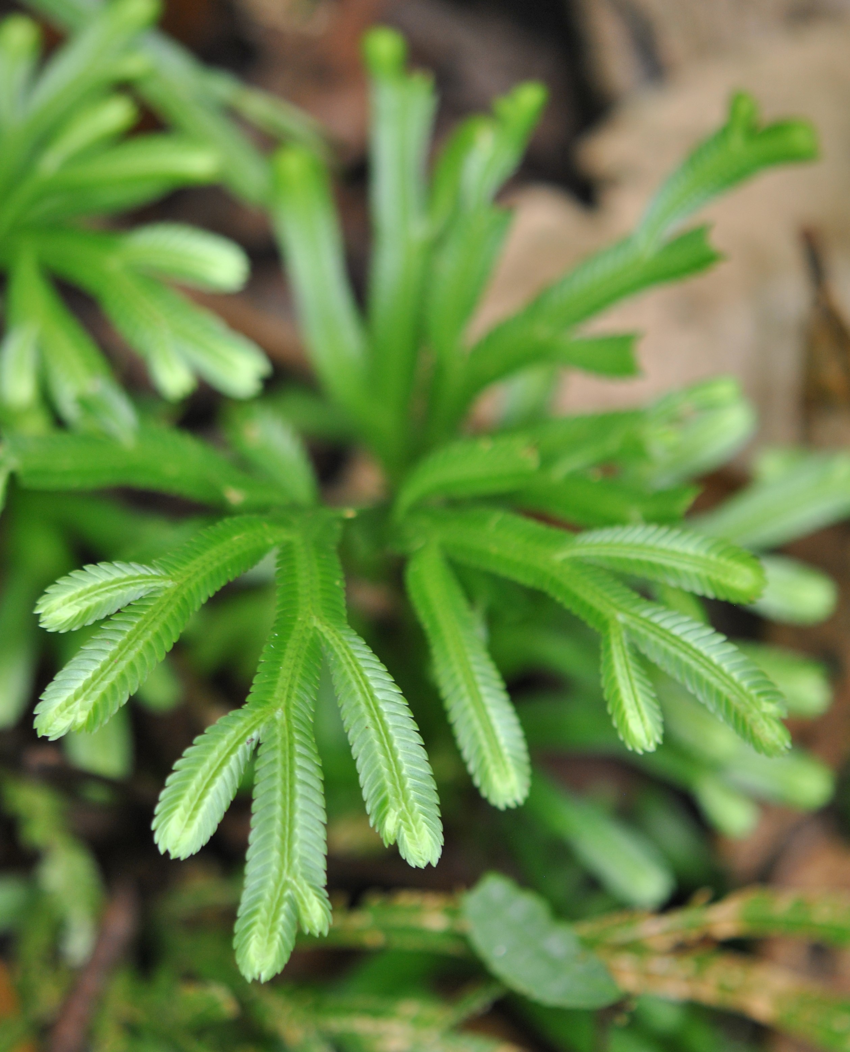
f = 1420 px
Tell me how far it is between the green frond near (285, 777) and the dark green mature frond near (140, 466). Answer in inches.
1.5

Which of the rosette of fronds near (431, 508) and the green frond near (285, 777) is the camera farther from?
rosette of fronds

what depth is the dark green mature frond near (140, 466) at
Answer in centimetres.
13.3

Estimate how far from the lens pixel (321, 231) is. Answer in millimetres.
160

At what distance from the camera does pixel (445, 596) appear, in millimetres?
126

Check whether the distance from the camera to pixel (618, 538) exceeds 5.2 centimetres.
Yes

